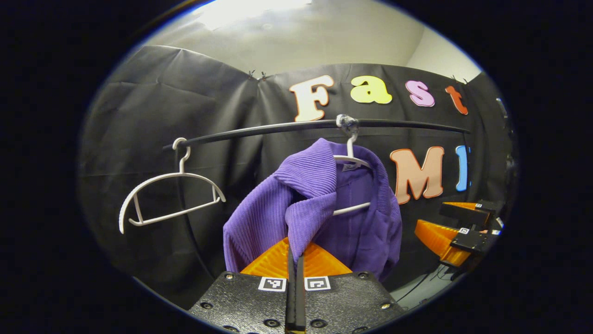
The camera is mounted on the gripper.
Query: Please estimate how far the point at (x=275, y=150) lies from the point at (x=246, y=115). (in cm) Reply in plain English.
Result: About 30.1 centimeters.
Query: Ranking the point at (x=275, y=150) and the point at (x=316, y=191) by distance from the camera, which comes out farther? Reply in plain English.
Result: The point at (x=275, y=150), by depth.
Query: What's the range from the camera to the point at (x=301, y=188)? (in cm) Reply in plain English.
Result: I'd estimate 15.1 centimeters.
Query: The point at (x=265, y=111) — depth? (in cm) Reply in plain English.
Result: The point at (x=265, y=111) sits about 85.2 centimeters away.
